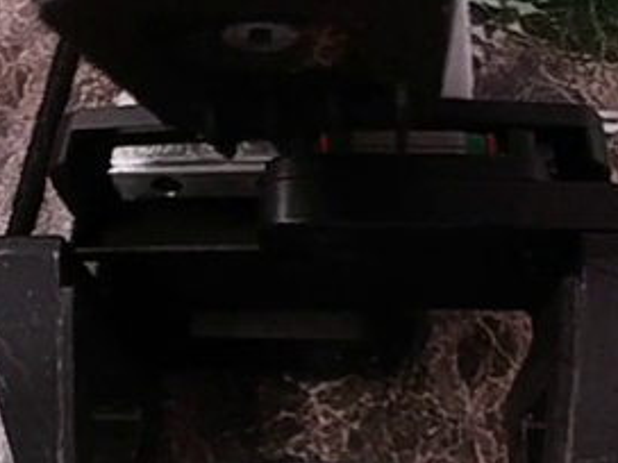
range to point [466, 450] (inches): 6.9
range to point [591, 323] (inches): 4.5
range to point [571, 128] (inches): 5.2
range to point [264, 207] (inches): 5.0
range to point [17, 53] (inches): 9.7
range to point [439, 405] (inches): 7.1
